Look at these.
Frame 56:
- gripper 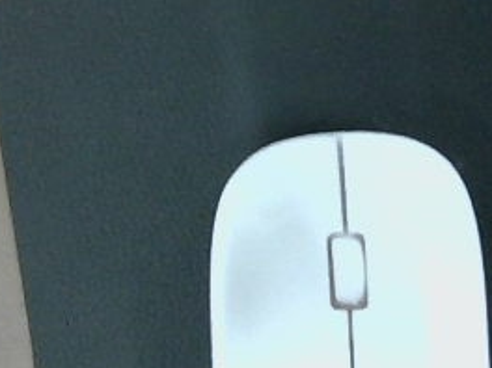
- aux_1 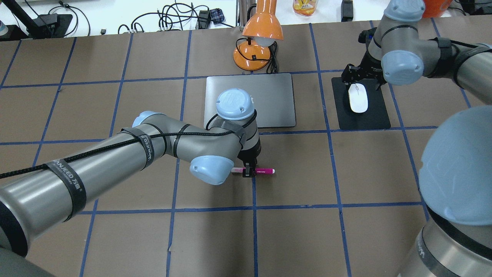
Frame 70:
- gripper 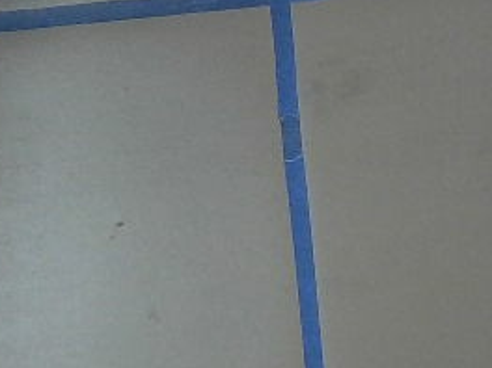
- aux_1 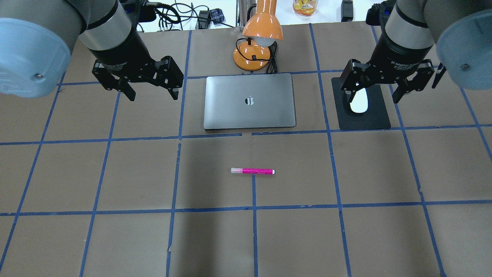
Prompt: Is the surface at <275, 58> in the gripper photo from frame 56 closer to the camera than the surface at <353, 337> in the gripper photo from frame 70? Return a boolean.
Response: true

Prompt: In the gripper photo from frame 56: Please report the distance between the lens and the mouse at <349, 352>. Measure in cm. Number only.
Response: 18.7

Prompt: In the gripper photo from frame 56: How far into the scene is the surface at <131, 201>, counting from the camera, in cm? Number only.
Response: 19.9

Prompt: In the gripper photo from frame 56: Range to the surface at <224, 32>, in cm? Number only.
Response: 19.1

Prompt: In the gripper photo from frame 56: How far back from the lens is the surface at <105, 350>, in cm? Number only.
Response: 20.6

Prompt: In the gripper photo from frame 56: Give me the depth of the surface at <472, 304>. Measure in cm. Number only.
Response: 18.5

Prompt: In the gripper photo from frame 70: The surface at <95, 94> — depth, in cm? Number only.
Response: 44.4

